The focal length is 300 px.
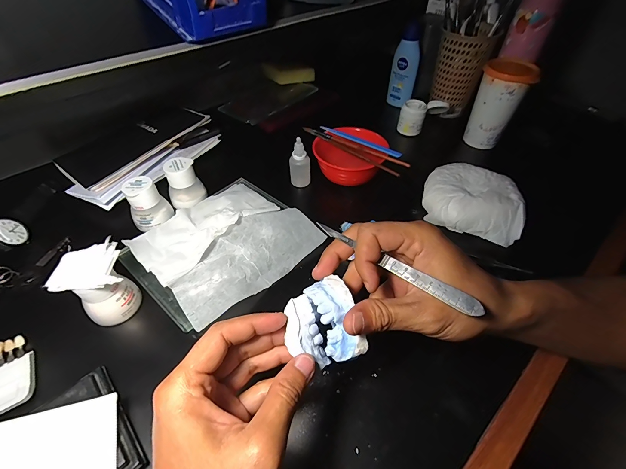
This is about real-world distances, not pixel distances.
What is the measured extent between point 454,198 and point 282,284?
0.24 m

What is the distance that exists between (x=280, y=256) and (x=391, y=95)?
0.46m

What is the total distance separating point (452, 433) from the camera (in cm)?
25.1

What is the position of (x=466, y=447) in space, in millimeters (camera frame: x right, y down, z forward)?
(124, 172, 245)

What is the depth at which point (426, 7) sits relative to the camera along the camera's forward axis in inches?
23.67

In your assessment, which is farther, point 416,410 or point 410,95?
point 410,95

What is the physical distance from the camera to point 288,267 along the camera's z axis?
365mm

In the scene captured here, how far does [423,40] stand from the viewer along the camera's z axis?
586 millimetres

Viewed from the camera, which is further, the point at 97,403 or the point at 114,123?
the point at 114,123

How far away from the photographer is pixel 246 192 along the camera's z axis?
1.427 ft

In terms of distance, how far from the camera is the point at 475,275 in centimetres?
21.8

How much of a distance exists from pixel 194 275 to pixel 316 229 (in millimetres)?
153

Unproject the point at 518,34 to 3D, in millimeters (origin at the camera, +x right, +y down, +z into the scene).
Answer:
(334, -326, 493)

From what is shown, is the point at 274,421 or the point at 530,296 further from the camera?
the point at 530,296

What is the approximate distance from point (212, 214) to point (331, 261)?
214 millimetres

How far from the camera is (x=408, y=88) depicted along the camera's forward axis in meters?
0.60

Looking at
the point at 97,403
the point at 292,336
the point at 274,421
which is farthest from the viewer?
the point at 97,403

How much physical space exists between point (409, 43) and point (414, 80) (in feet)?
0.21

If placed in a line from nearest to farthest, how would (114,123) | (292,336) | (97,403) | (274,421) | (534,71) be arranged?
(274,421), (292,336), (97,403), (534,71), (114,123)

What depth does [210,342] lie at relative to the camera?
0.19m

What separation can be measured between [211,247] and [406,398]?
26.3cm

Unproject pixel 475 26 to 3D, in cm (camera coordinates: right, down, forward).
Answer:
(29.4, -37.7, 55.0)

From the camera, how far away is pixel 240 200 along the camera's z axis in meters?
0.42
